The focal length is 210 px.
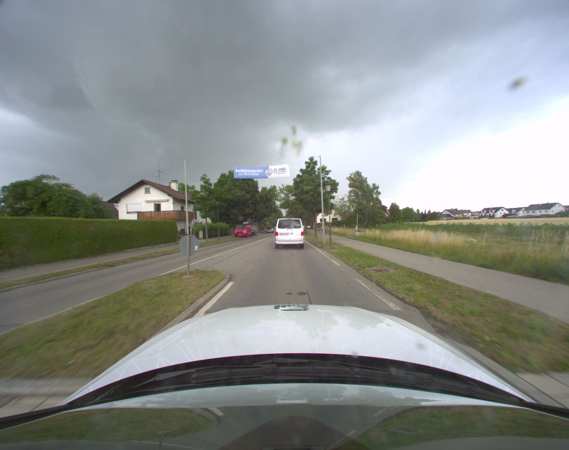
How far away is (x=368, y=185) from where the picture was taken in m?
62.3

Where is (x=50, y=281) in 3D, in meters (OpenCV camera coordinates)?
(-7.75, 1.87, 6.94)

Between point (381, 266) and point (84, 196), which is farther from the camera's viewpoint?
point (84, 196)

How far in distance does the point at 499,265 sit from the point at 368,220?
58.8m

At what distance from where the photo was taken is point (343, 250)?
11966 millimetres

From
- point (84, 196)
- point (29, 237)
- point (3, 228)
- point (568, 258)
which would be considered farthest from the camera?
point (84, 196)

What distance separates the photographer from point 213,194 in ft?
73.6

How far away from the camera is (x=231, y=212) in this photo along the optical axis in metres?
25.5

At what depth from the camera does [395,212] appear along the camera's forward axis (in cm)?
6370

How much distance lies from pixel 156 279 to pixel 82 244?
891cm

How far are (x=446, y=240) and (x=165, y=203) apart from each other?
32.5m

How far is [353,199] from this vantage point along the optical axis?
65720 mm

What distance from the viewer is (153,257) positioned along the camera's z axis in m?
12.0

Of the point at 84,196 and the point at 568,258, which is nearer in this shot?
the point at 568,258

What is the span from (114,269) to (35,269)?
3.26 meters

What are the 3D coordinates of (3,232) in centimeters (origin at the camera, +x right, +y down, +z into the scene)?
(-1077, 31, 805)

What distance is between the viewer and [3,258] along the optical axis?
26.7 ft

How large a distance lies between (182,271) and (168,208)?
27.4 m

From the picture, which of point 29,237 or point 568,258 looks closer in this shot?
point 568,258

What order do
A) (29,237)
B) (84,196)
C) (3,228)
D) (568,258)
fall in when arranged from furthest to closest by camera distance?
1. (84,196)
2. (29,237)
3. (3,228)
4. (568,258)

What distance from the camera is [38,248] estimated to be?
9283mm

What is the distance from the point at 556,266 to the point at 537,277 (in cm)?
67

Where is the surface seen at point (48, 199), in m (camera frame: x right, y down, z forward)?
(-17.04, -1.68, 15.11)
